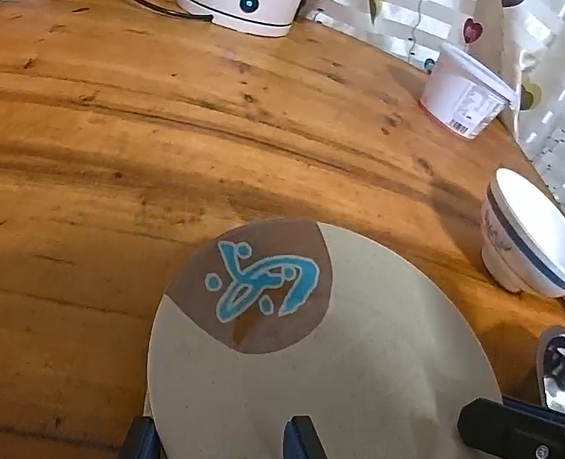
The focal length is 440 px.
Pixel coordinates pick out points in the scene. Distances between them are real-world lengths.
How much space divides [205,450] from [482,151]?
1.758 feet

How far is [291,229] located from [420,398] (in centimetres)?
8.8

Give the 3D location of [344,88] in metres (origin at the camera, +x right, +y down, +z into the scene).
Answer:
(0.069, -0.153, 0.453)

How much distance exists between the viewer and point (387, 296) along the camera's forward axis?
0.186 m

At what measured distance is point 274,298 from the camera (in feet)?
0.527

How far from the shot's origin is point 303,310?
0.540 ft

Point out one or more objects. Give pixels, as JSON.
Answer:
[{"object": "beige plate", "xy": [321, 411]}]

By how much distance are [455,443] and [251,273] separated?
10.9 cm

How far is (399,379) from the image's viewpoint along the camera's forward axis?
16.7 cm

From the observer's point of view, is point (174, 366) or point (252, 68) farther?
point (252, 68)

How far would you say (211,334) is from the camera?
137 mm

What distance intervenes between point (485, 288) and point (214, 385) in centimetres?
25.2

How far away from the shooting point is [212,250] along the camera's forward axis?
157 millimetres

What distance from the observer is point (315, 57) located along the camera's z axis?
49.2 cm

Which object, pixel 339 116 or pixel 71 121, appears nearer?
pixel 71 121

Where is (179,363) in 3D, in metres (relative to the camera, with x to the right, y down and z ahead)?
(-0.030, 0.040, 0.123)

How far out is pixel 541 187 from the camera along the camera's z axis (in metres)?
0.576

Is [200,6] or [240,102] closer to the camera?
[240,102]
